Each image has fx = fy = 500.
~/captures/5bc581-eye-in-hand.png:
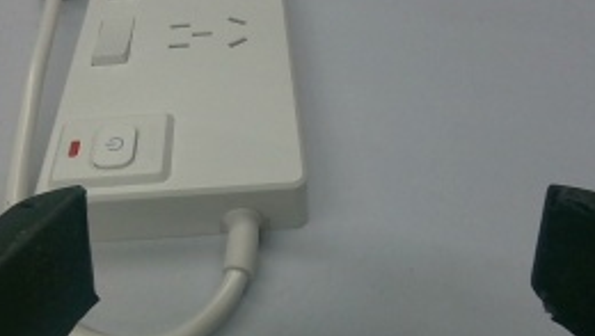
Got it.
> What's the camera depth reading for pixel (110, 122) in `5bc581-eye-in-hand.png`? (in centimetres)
16.7 cm
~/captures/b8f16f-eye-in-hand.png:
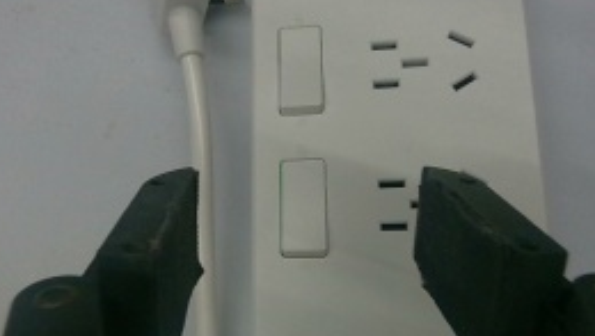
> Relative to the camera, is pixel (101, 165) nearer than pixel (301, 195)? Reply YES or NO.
NO
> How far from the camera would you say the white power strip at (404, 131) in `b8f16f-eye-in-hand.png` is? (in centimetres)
15.3 cm
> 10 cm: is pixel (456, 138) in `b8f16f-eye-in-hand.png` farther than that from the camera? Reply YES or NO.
YES
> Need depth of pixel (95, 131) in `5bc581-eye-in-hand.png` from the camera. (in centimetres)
16.4 cm
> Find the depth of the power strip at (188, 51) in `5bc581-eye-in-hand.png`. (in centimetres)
19.1 cm
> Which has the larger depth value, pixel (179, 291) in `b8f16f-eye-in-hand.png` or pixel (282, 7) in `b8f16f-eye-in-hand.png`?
pixel (282, 7) in `b8f16f-eye-in-hand.png`
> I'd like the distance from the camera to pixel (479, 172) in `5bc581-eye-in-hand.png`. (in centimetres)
18.7 cm
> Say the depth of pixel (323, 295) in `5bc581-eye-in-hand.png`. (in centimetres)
15.6 cm
